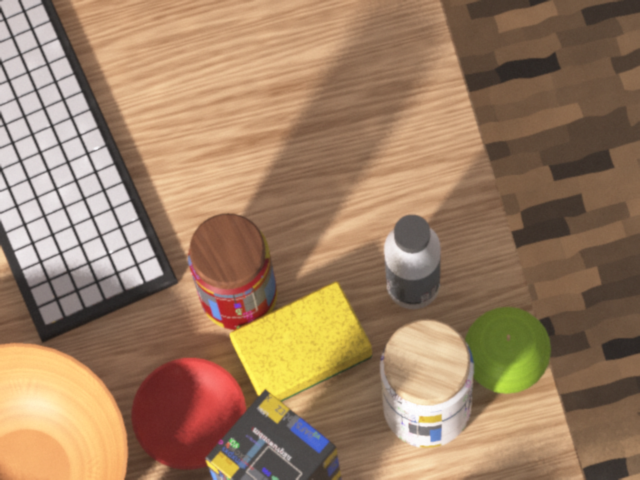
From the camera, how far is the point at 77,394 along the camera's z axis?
2086 millimetres

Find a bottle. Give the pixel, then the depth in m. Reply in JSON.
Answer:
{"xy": [412, 262], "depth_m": 2.019}

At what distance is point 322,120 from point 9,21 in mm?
299

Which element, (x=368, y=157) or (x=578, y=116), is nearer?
(x=368, y=157)

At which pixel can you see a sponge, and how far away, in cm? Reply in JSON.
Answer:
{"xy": [302, 343], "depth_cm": 209.0}

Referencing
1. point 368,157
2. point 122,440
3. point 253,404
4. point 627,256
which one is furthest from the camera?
point 627,256

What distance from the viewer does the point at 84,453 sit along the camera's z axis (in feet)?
6.87

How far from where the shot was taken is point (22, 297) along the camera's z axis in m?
2.15

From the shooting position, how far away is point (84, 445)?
2.10 metres

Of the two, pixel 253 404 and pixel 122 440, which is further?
pixel 122 440

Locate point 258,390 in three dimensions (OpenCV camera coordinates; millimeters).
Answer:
(-52, 128, 2080)

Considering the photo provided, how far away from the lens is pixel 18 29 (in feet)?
7.25

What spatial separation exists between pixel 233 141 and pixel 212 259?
0.20 m

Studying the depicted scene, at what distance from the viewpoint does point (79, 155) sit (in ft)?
7.12

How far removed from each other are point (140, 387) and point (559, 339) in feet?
2.93

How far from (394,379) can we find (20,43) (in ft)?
1.66

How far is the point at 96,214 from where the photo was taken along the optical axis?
215.5 cm

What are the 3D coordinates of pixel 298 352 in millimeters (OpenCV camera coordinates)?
(-18, 96, 2088)

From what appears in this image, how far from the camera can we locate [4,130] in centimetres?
218.0
